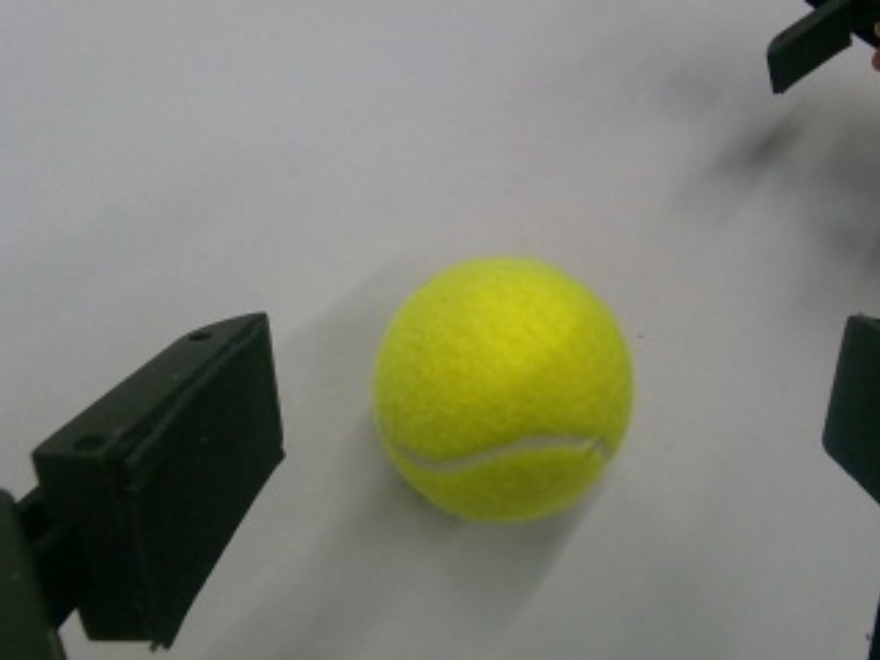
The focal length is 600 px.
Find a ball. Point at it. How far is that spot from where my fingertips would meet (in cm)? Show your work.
Where the fingertips would meet: pixel (543, 364), depth ≈ 11.2 cm
Ball: pixel (501, 386), depth ≈ 12.2 cm
Ahead = object depth - fingertip depth = 12.2 - 11.2 = 1.0 cm
Right of the fingertips ≈ -0.8 cm
Down from the fingertips ≈ 0.5 cm
Straight-line distance = √(ahead² + right² + down²) = √(1.0² + (-0.8)² + 0.5²) = 1.4 cm
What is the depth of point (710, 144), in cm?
30.0
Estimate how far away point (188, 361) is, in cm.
7.8
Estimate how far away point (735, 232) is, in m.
0.271
